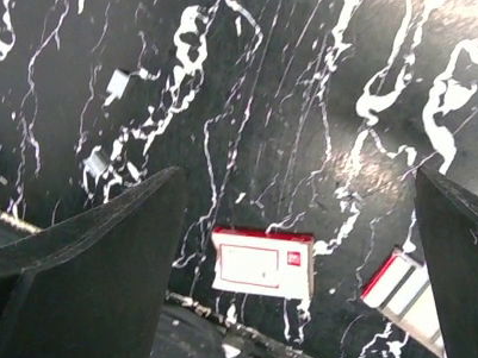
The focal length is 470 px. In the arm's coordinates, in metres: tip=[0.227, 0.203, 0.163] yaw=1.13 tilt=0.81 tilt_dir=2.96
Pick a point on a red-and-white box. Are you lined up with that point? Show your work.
Red-and-white box: pixel (259, 262)
Going straight down, the gripper lands at: (362, 130)
Offset right in the picture: about -0.066 m
Offset up in the picture: about -0.088 m
Picture right, in the arm's axes = (cos(yaw), sin(yaw)) = (cos(1.13), sin(1.13)) = (0.427, 0.904)
Picture up, in the arm's axes = (-sin(yaw), cos(yaw)) = (-0.904, 0.427)
Move = offset right * picture right + offset up * picture up = -0.066 * (0.427, 0.904) + (-0.088) * (-0.904, 0.427) = (0.051, -0.097) m
Target = tip + move = (0.227, 0.203) + (0.051, -0.097) = (0.278, 0.106) m
Distance to move = sqrt(0.051^2 + (-0.097)^2) = 0.110 m
Lined up (within 0.02 m)? 0.110 >= 0.02, so no
